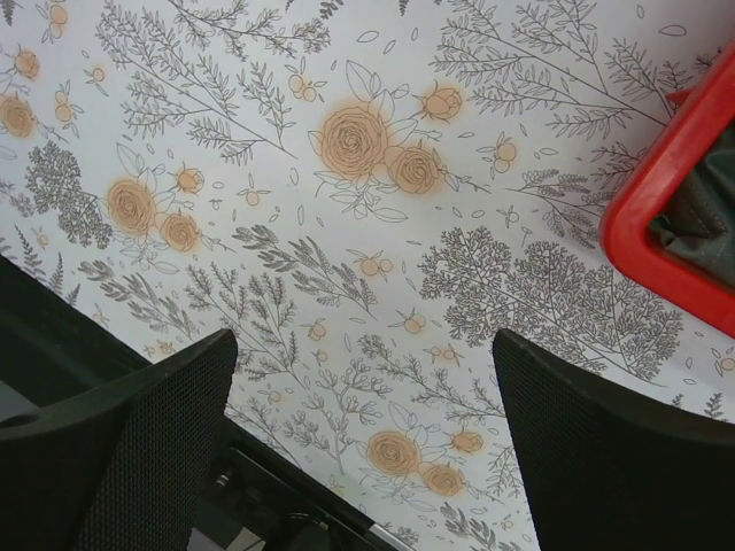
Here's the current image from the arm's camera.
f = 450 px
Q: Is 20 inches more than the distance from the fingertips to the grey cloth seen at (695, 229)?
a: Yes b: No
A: a: Yes
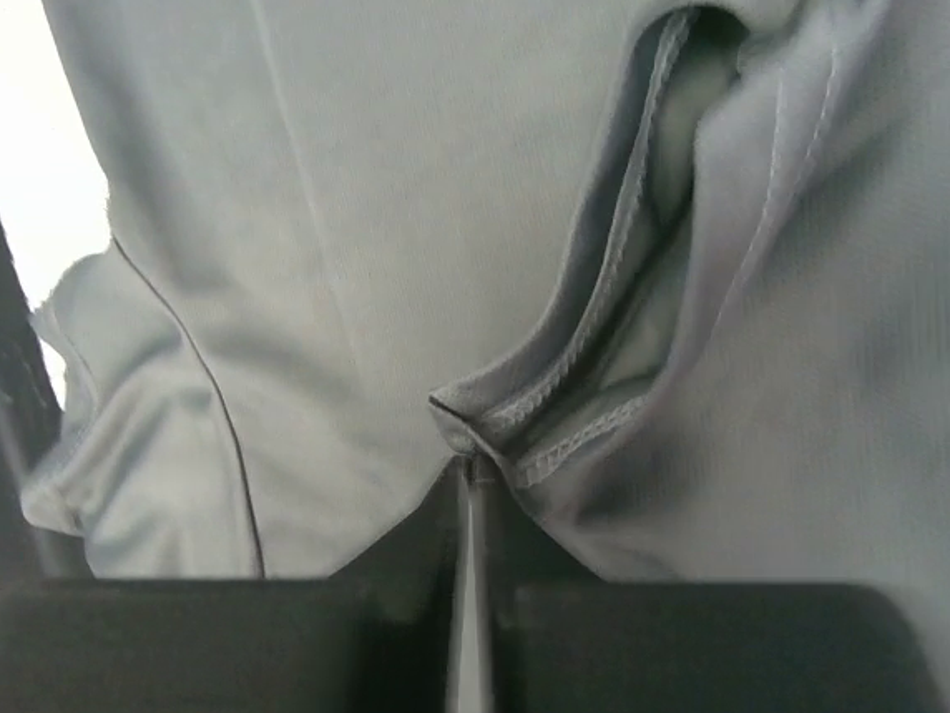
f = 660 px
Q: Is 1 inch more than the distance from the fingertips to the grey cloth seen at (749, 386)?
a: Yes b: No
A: b: No
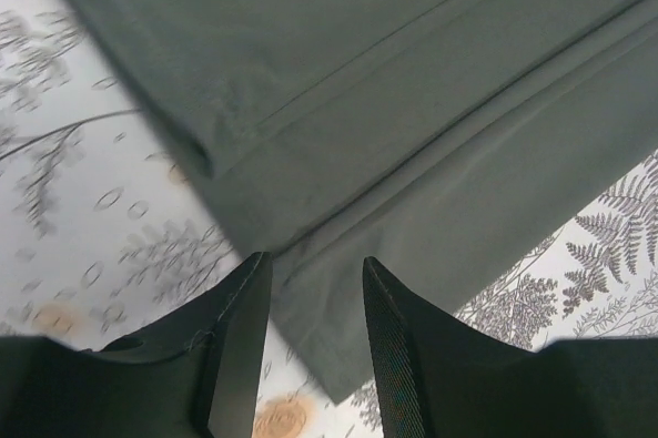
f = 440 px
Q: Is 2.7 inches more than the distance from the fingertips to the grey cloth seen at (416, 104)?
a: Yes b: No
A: b: No
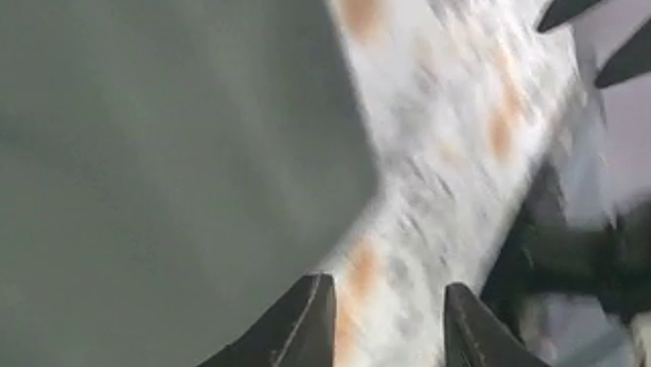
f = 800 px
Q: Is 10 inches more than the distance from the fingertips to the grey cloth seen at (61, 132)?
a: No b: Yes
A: b: Yes
